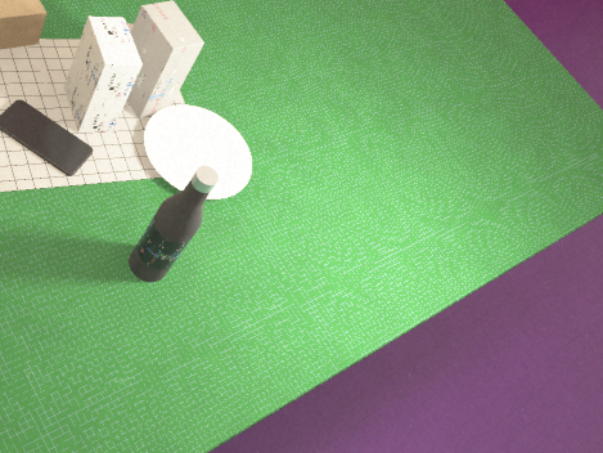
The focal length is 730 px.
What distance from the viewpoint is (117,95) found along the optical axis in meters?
1.075

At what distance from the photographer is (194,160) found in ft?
3.934

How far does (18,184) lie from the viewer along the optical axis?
1014 millimetres

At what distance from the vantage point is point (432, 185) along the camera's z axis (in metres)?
1.469

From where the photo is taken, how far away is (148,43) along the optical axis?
43.65 inches

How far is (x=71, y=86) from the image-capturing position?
44.10 inches

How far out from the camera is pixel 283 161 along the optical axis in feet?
4.286

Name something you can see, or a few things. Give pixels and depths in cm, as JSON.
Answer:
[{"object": "box", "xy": [1, 21], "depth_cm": 107.3}]

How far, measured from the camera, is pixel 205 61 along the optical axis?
1.349 metres

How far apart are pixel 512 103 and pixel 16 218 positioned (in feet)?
3.980

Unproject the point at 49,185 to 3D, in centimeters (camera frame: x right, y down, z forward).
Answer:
(-37.2, -6.0, 103.9)

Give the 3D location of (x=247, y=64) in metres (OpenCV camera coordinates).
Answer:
(-0.104, -0.312, 1.400)

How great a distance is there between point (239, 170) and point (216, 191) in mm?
71
